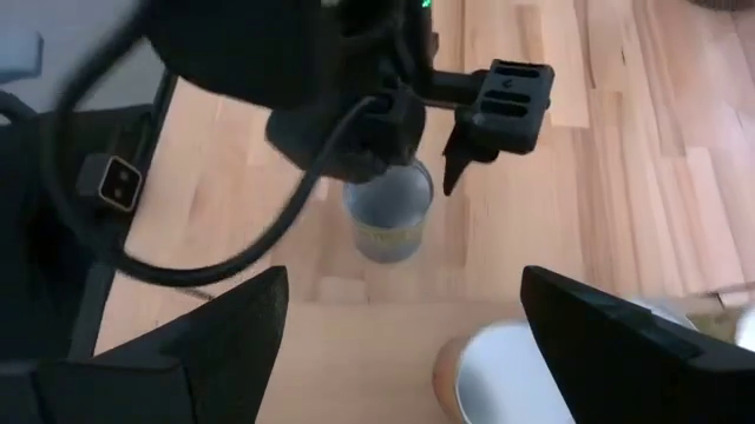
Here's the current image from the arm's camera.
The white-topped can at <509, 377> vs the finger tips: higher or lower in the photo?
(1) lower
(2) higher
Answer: (1) lower
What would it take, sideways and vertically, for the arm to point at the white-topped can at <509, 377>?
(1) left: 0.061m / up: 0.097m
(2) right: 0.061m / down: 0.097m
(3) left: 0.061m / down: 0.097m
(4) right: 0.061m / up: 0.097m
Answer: (2) right: 0.061m / down: 0.097m
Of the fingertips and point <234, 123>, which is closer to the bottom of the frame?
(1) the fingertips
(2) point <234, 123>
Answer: (1) the fingertips
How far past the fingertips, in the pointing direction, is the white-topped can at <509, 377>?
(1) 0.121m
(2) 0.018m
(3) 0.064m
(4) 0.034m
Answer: (3) 0.064m
